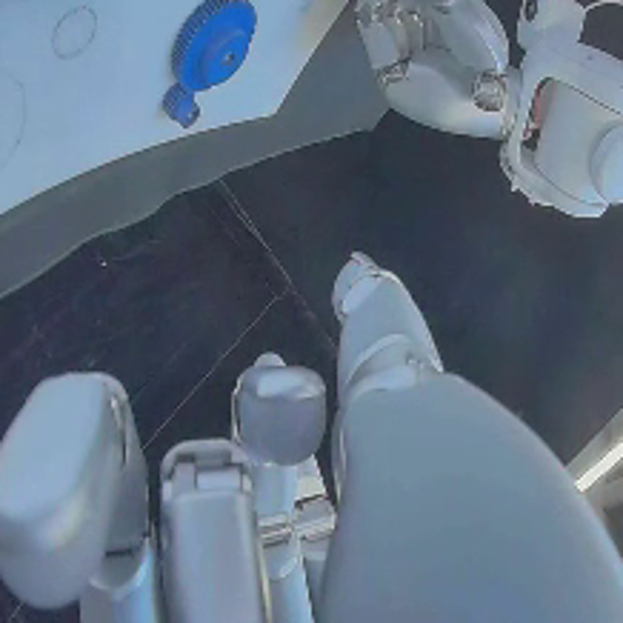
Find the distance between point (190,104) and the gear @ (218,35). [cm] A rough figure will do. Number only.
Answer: 5
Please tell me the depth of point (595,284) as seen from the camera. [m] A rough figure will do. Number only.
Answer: 1.01
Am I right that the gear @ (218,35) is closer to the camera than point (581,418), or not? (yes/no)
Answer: Yes
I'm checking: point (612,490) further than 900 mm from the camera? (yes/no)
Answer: Yes
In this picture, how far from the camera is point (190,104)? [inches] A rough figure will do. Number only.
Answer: 10
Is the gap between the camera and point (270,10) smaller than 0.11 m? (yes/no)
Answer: No
